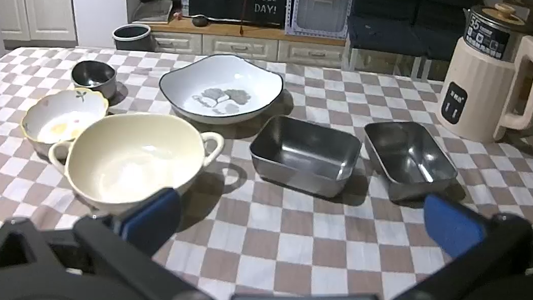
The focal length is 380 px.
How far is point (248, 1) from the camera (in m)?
2.255
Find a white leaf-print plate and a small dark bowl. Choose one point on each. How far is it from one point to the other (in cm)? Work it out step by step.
White leaf-print plate: pixel (220, 89), depth ≈ 71.0 cm
Small dark bowl: pixel (93, 73), depth ≈ 67.0 cm
Offset across the image ≈ 26.2 cm
Depth offset = 71.0 - 67.0 = 4.0 cm
Distance = sqrt(offset across the image^2 + depth offset^2) = sqrt(26.2^2 + 4.0^2) = 26.5 cm
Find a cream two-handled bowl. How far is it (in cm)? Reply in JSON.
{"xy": [134, 158], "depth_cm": 52.2}
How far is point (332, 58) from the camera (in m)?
2.357
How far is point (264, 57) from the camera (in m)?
2.368
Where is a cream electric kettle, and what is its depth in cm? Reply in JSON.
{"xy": [494, 81], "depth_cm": 57.8}
